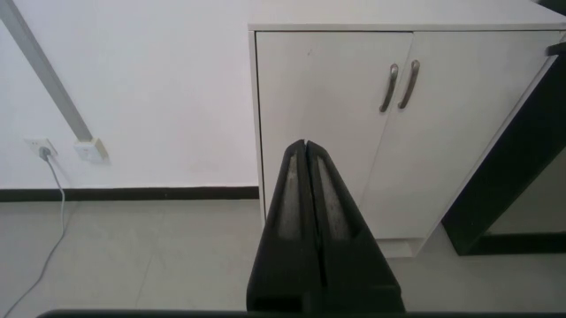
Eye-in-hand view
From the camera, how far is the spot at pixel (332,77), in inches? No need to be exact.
about 18 inches
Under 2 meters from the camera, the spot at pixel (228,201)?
yes
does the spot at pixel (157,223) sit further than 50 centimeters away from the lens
yes
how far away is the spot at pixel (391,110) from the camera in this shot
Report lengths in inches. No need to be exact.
about 21 inches
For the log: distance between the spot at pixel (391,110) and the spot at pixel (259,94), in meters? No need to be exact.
about 0.24 meters
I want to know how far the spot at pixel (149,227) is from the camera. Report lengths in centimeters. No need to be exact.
about 102 centimeters
